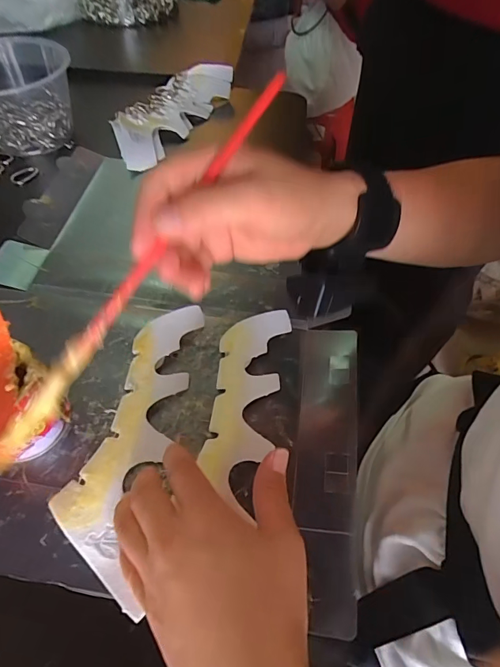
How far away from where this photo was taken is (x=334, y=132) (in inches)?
49.87

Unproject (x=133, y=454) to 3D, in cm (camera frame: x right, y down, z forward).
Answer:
(-8.5, 8.8, 28.9)

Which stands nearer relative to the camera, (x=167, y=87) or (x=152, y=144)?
(x=152, y=144)

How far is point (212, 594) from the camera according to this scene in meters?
0.171

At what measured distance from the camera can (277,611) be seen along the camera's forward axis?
0.558ft

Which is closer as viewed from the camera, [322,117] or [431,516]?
[431,516]

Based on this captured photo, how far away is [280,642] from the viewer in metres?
0.162

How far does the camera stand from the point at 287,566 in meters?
0.188

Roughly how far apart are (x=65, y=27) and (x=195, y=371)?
0.696 m

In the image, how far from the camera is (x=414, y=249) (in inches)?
11.42

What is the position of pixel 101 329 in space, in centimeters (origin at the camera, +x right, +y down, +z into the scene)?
(-7.8, -0.2, 21.0)

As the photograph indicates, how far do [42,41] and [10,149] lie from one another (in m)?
0.128

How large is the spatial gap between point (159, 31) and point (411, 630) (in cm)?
87.9

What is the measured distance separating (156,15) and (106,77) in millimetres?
193

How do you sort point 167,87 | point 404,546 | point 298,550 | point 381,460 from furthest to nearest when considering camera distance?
point 167,87 > point 381,460 > point 404,546 > point 298,550

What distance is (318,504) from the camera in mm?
350

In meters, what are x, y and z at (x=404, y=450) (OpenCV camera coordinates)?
(0.135, 0.102, 0.346)

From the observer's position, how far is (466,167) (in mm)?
293

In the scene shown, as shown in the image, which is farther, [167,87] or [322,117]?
[322,117]

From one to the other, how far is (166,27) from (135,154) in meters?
0.387

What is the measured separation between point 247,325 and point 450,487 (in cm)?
20.3

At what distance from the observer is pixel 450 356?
1.232 metres

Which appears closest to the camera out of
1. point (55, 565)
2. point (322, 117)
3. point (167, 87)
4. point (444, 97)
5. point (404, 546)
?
point (55, 565)
